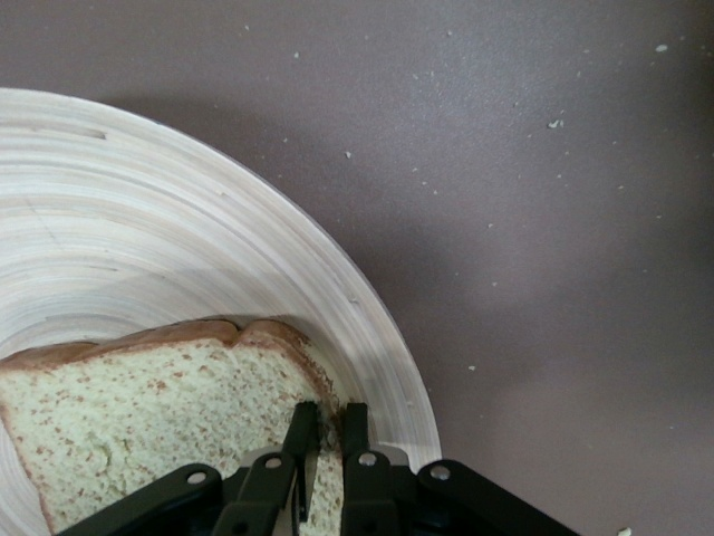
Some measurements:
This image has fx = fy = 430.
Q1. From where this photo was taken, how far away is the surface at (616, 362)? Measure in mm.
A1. 187mm

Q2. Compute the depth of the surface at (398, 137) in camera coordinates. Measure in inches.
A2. 6.9in

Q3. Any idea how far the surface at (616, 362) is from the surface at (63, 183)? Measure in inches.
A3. 9.1in

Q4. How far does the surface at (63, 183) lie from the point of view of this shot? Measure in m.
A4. 0.153m

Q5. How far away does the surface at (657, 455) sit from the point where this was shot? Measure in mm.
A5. 194mm

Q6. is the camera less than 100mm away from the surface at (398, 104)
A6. No

